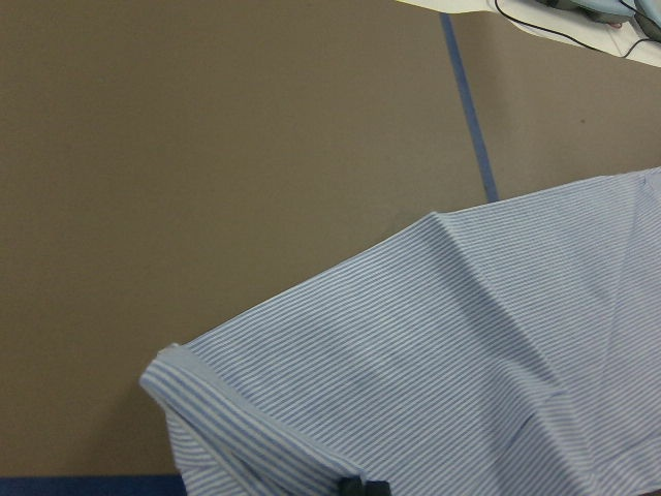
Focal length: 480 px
Query: depth of the point at <618, 240>
A: 35.8 centimeters
B: 16.8 centimeters
Result: A
Query: I want to know how far the point at <632, 301> is from the camera.
A: 33.1 centimeters
B: 299.6 centimeters
C: 69.0 centimeters
D: 143.8 centimeters
Result: A
Query: For this image, determine the depth of the point at <357, 362>.
A: 36.4 centimeters
B: 25.0 centimeters
Result: B
Query: Depth of the point at <149, 399> from the viewer?
A: 31.1 centimeters
B: 21.3 centimeters
Result: B
Query: Quick one: depth of the point at <114, 245>?
A: 38.3 centimeters
B: 24.4 centimeters
C: 94.2 centimeters
D: 60.1 centimeters
Result: B
Query: Between the point at <114, 245> and the point at <357, 362>, what's the distance?
A: 13.8 centimeters
B: 28.4 centimeters
C: 3.3 centimeters
D: 6.7 centimeters
Result: A
Query: What distance separates the point at <102, 378> from the camera?
A: 5.8 centimeters
B: 11.1 centimeters
C: 21.2 centimeters
Result: C
